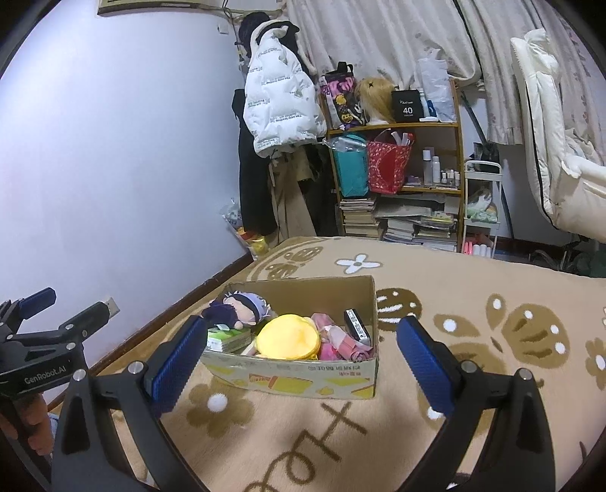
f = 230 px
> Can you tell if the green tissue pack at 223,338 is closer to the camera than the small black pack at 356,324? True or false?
True.
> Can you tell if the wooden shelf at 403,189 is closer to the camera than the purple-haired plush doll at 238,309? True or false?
False.
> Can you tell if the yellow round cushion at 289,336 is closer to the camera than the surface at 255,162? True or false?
True.
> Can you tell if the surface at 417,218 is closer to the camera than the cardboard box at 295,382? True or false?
False.
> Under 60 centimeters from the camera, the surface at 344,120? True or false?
False.
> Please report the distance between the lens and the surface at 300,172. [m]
1.23
